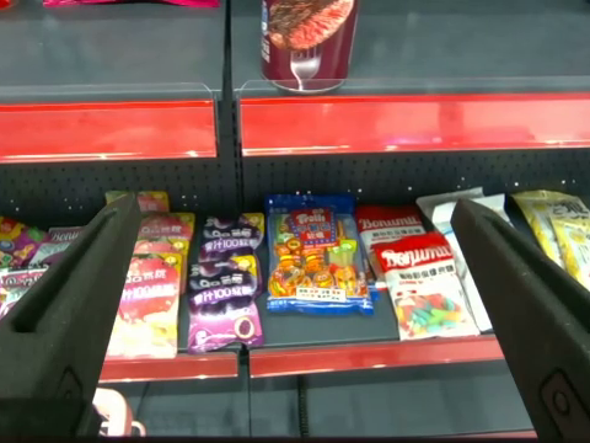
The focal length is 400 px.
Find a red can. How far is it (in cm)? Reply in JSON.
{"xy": [309, 26], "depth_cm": 24.3}
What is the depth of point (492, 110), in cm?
27.7
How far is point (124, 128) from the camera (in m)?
0.271
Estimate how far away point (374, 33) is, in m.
0.335
